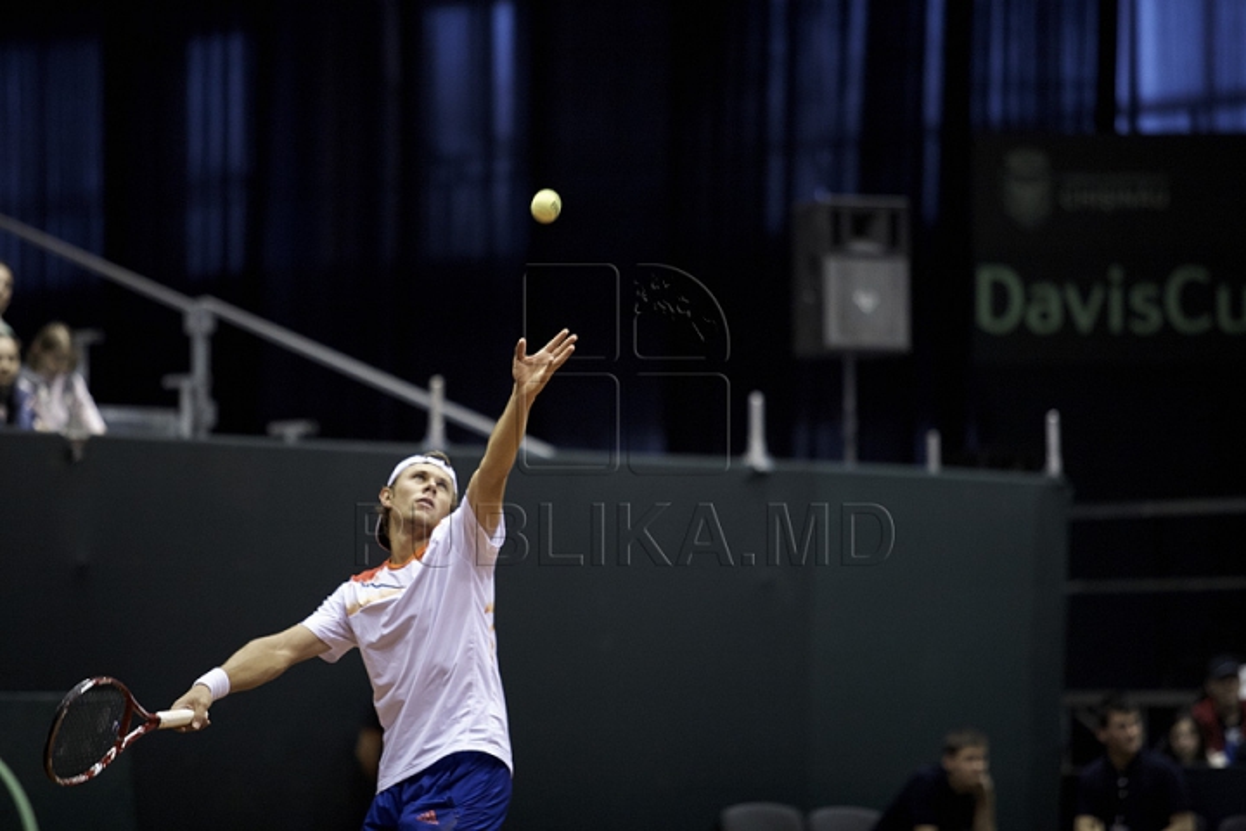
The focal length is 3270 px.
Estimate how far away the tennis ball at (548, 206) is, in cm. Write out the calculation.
Edge pixels: (546, 188), (546, 225)
Real size ≈ 12.2 cm
Size in pixels = 225 - 188 = 37 px
Depth = focal length × real size / size in pixels = 3270 × 12.2 / 37 = 1078.2 cm
